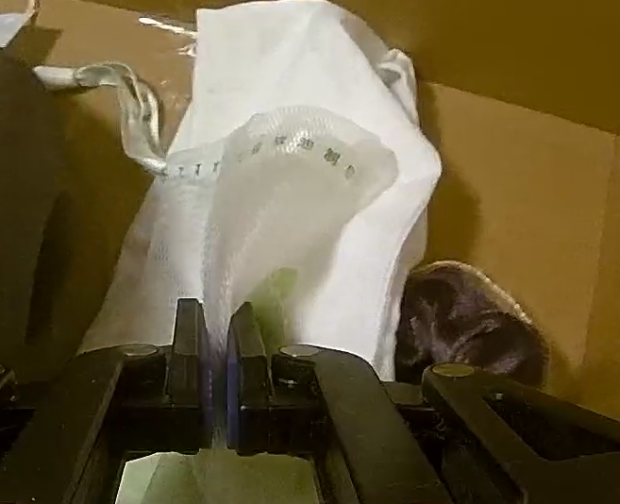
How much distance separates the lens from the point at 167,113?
0.741ft

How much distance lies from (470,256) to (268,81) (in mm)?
78

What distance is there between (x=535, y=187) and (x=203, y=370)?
0.472 ft

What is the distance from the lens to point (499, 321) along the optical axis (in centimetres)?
15.2

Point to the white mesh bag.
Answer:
(291, 177)

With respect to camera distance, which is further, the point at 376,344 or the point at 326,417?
the point at 376,344

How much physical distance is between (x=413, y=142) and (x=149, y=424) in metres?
0.101

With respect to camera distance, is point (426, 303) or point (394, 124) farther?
point (394, 124)

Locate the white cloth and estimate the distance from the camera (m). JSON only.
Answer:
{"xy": [262, 45], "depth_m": 0.202}

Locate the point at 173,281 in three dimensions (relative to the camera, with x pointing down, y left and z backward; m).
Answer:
(0.008, 0.036, -0.187)

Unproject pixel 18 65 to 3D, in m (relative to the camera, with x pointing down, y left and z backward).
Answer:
(-0.053, 0.084, -0.186)

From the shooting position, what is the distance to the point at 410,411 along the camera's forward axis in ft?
0.294

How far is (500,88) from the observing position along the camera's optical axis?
22.1 cm

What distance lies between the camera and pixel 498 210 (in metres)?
0.211

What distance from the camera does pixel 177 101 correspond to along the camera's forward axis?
0.748 feet

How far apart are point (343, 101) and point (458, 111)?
0.185 ft

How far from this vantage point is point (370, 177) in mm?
154

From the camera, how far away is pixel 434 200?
0.696 feet

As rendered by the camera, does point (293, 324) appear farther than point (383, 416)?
Yes
